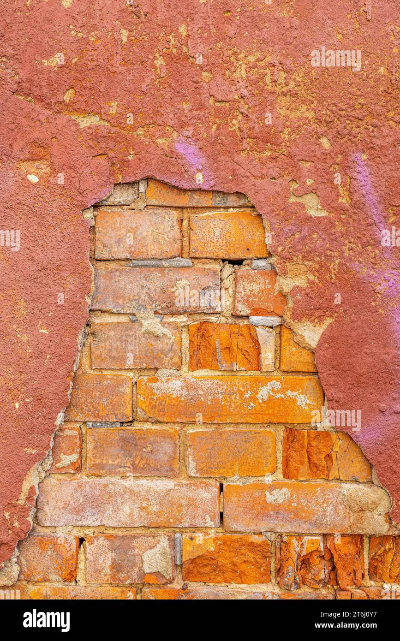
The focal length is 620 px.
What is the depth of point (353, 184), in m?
0.825
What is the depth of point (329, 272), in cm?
83.1
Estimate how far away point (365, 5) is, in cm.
82.2
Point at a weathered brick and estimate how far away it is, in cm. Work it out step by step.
Position in the image: (226, 594)
Edge pixels: (141, 593), (332, 596)
Size in pixels = √((332 - 141)² + (596 - 593)²) = 191 px
Physical size ≈ 26.0 cm
Distance = focal length × physical size / size in pixels = 620 × 26.0 / 191 = 84.4 cm
